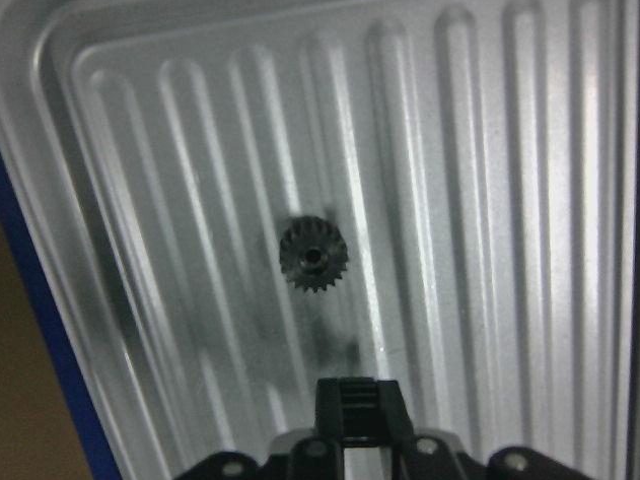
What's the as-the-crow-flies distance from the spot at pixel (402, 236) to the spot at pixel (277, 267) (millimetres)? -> 42 mm
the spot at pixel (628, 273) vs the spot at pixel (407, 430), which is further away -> the spot at pixel (628, 273)
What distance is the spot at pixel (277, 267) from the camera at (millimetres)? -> 153 mm
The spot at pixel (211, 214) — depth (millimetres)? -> 147 mm
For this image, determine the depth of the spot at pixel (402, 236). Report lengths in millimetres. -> 153 mm
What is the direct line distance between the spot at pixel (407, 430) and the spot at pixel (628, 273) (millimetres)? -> 103 mm
